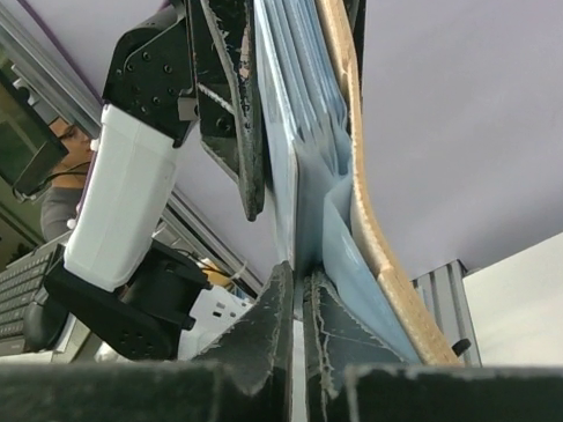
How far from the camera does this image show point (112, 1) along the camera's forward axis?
2.057 ft

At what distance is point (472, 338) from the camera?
2.033 ft

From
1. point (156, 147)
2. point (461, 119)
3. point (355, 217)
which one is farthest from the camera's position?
point (461, 119)

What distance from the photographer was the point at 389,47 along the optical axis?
0.60 meters

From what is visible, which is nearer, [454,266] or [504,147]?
[504,147]

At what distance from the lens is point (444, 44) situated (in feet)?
1.94

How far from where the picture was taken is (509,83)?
0.60 meters

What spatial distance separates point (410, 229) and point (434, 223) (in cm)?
3.5

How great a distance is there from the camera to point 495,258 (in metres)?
0.74

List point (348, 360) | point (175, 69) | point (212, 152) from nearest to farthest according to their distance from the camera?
point (348, 360)
point (212, 152)
point (175, 69)

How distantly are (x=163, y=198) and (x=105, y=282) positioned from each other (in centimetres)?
9.9

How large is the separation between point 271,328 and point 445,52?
22.90 inches

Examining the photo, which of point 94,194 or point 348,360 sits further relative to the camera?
point 94,194

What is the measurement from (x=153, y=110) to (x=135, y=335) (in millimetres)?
210

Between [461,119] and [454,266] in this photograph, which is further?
[454,266]

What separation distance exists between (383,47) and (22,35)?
1.507ft

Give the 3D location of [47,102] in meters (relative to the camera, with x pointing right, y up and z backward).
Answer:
(-0.313, 0.146, -0.687)

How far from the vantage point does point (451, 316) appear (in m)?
0.67

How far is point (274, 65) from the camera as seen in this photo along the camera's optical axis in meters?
0.13

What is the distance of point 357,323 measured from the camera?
0.10 meters

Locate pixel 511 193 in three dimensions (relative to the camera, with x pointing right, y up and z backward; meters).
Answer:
(0.321, 0.024, -0.679)

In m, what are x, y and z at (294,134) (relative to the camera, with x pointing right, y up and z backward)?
(0.003, 0.019, -0.126)

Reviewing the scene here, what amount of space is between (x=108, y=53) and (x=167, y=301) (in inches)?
14.98
